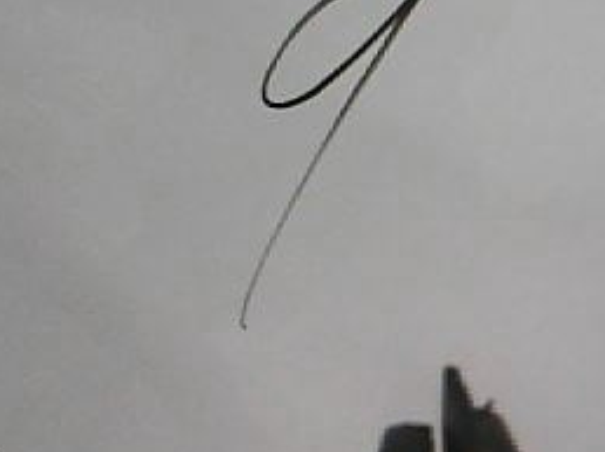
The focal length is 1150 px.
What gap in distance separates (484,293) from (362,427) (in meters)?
0.067

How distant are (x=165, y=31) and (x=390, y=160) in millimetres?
115

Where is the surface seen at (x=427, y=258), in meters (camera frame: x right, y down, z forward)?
(0.043, 0.011, 0.397)

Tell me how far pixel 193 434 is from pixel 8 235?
0.125 metres

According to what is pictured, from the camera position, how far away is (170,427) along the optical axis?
0.457m

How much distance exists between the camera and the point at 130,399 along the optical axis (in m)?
0.468

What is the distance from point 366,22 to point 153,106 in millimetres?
100

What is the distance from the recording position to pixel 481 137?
1.269 feet

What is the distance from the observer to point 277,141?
0.432 meters

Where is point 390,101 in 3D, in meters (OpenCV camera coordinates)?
(0.031, -0.044, 0.407)

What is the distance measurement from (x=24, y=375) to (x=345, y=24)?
20.5 centimetres

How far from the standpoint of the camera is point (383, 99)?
0.408 metres

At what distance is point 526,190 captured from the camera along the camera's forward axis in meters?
0.377

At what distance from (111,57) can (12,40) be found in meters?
0.055

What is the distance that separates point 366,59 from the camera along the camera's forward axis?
1.352 ft

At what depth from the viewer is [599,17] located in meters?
0.364

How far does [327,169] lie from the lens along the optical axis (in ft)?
1.378

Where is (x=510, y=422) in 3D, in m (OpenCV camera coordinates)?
(0.068, 0.065, 0.378)
